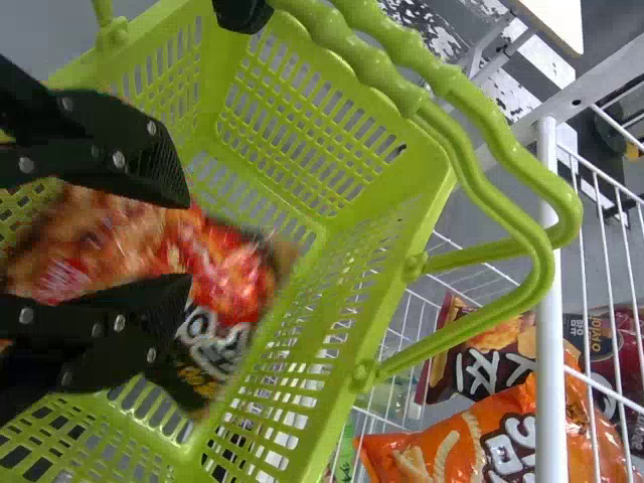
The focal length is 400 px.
The 3D distance between point <544, 141> and point <565, 433> comes to 18cm.
For point <569, 453> versus point <557, 355>, closer to the camera is point <557, 355>.
The distance between the camera and point <619, 464> comes out to 33cm.
From the viewpoint of this photo, point <565, 433> is 17cm away.
